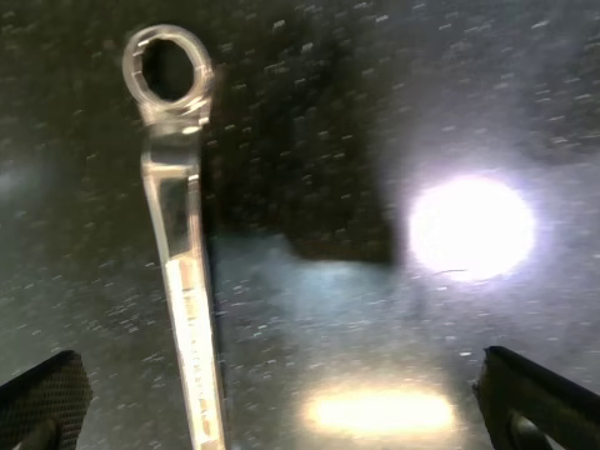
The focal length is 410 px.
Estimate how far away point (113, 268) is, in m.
0.136
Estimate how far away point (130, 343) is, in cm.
14.5
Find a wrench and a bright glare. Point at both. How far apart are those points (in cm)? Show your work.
Wrench: at (181, 249), depth: about 12.9 cm
Bright glare: at (469, 225), depth: about 12.4 cm
Offset in the image plane: about 8.9 cm
Depth offset = 12.9 - 12.4 = 0.5 cm
Total distance = sqrt(offset in the image plane^2 + depth offset^2) = sqrt(8.9^2 + 0.5^2) = 8.9 cm
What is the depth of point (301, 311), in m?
0.137
